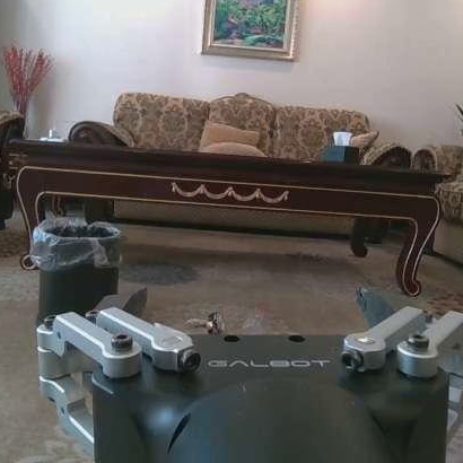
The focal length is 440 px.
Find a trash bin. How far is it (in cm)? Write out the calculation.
Pixel: (75, 253)
Edge pixels: (40, 271), (118, 271)
Apparent size = 118 - 40 = 78 px
Real size ≈ 20.7 cm
Depth = focal length × real size / apparent size = 440 × 20.7 / 78 = 116.8 cm
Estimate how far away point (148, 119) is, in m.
3.535
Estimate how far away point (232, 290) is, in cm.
170.1
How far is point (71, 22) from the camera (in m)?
3.780
